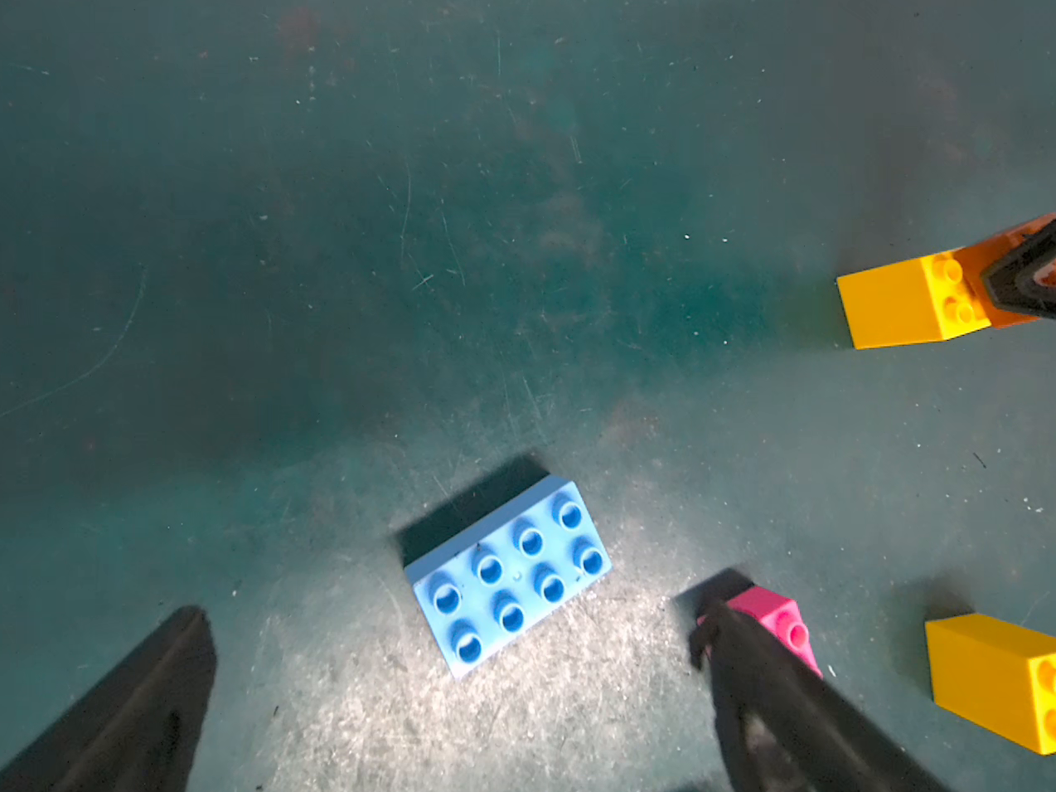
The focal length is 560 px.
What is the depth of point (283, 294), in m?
0.190
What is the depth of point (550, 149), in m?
0.222
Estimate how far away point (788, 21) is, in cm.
26.0
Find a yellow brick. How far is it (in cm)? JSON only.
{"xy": [1010, 678], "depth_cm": 21.1}
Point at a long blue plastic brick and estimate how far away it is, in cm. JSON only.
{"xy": [530, 557], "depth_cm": 17.7}
